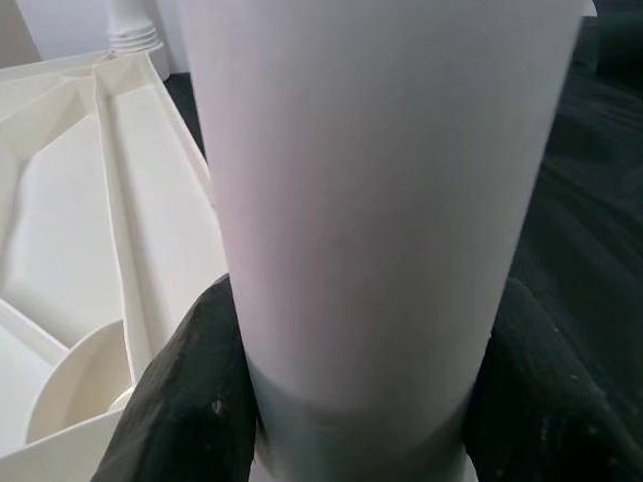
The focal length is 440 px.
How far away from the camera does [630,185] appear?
0.979 feet

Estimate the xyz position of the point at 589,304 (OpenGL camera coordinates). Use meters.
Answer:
(0.132, -0.031, -0.220)

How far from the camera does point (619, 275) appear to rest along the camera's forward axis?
23.4 cm

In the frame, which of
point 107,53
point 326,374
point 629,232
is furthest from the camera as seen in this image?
point 107,53

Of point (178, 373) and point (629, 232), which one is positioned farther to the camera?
point (629, 232)

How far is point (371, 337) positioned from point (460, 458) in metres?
0.034

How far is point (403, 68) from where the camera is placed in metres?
0.042

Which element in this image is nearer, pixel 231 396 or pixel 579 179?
pixel 231 396

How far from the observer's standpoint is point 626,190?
0.296 metres

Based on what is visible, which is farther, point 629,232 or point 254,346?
point 629,232

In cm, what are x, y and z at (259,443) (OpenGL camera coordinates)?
(-1.0, -3.3, -7.1)

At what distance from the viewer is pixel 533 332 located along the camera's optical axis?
0.206 ft

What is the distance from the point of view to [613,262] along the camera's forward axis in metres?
0.243

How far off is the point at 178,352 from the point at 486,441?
0.150 ft

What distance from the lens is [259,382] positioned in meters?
0.062

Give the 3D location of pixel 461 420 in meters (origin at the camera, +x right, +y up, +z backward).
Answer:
(0.020, -0.026, -0.065)

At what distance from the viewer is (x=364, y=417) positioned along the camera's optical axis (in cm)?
5.7

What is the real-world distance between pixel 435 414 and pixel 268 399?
0.023m

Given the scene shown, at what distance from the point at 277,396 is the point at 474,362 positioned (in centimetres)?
2.7

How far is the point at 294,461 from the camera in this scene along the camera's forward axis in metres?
0.066

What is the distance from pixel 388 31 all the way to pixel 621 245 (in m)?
0.268

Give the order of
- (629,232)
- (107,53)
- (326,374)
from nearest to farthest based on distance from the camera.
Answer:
1. (326,374)
2. (629,232)
3. (107,53)
